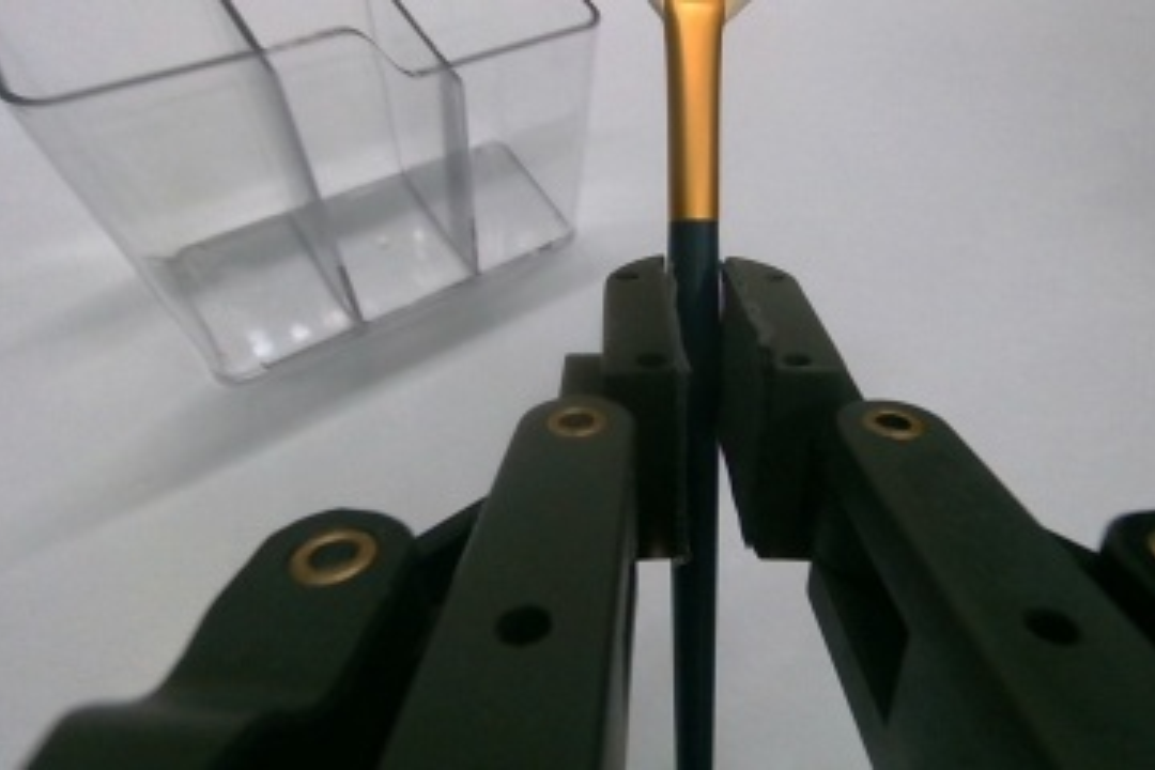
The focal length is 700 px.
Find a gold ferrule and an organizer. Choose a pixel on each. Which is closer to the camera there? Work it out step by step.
Gold ferrule: pixel (694, 43), depth ~ 10.3 cm
Organizer: pixel (316, 152), depth ~ 16.1 cm
Depths: 10.3 < 16.1
Closer to the camera: gold ferrule
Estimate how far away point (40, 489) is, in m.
0.185
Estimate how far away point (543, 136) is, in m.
0.203
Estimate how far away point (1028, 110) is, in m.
0.343
